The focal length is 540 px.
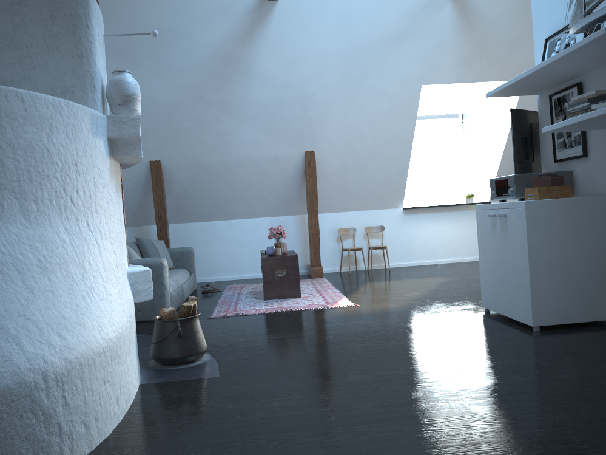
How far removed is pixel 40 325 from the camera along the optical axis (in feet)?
7.08

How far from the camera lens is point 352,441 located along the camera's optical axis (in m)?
2.18

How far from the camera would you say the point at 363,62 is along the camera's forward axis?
6.99m

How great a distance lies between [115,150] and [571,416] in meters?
2.80

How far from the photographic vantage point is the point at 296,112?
7373 millimetres

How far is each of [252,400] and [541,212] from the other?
2.39m

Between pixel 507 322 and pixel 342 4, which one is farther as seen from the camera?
pixel 342 4

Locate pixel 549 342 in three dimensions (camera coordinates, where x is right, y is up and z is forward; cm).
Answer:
(160, -74, 348)

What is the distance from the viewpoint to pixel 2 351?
1.97m

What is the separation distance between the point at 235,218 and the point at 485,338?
5411 mm

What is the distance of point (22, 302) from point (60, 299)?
19 centimetres

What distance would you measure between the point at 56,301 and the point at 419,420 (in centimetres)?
165

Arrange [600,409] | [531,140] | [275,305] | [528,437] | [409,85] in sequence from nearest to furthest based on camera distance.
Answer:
1. [528,437]
2. [600,409]
3. [531,140]
4. [275,305]
5. [409,85]

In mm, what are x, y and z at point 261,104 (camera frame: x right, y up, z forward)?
(-564, 1649, 7234)

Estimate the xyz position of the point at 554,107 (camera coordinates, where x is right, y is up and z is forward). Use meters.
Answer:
(2.05, 0.97, 4.38)

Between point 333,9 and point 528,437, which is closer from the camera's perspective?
point 528,437

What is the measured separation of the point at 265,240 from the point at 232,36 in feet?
10.6

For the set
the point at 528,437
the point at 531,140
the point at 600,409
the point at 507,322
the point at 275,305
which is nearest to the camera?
the point at 528,437

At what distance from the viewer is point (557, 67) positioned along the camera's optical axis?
372cm

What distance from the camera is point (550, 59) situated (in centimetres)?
359

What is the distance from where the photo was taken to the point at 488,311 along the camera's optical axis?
4601mm

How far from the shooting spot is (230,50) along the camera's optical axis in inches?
264

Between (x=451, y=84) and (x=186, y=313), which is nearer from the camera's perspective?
(x=186, y=313)
